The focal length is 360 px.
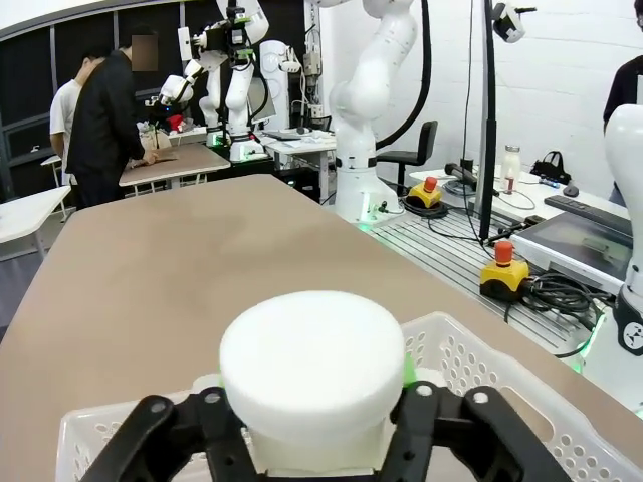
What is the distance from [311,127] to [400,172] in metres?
2.119

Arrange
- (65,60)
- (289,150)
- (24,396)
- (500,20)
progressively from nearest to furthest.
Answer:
(24,396), (500,20), (289,150), (65,60)

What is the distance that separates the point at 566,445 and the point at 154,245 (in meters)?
0.650

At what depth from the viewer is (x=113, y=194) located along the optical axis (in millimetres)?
1751

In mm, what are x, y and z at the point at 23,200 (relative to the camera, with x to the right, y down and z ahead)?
(-1193, -190, 1108)

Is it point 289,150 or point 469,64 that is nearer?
point 289,150

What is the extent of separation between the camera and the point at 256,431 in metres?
0.084

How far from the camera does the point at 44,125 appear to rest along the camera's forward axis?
368.2 centimetres

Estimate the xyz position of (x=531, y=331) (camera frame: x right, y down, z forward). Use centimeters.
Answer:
(37.4, 14.9, 55.6)

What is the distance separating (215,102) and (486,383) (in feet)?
9.105

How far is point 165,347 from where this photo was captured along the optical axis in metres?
0.354

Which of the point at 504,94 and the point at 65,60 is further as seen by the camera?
the point at 65,60

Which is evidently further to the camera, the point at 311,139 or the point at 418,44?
the point at 418,44

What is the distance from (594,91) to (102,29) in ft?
17.757

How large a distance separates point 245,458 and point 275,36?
5.491 m

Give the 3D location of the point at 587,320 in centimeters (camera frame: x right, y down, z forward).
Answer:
(44.5, 12.2, 48.2)

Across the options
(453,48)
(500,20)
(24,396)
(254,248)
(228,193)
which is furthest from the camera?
(453,48)

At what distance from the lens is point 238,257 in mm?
555

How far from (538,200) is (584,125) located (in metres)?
1.514

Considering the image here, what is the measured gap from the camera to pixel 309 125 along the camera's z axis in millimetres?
4757

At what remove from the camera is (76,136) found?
1573 millimetres

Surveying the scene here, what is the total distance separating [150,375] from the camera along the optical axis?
12.41 inches

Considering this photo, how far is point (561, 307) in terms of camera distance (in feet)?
1.833
